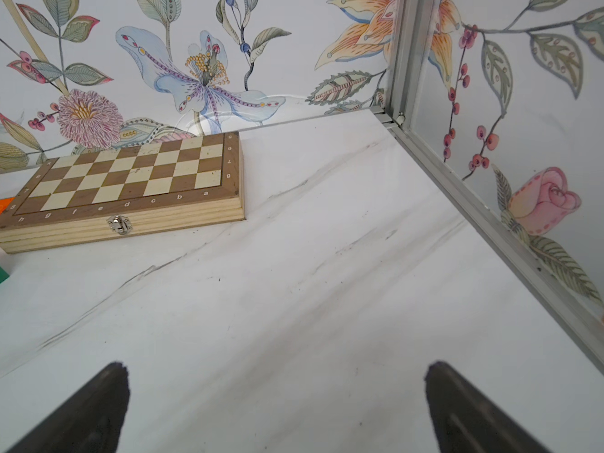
[request] As pictured, is the wooden chessboard at pixel <131, 179> to the left or the right of the gripper fingers?
[reply] Left
[request] would the gripper's fingertips end up beyond the wooden chessboard at pixel <131, 179> after going 0.3 m forward?
[reply] Yes
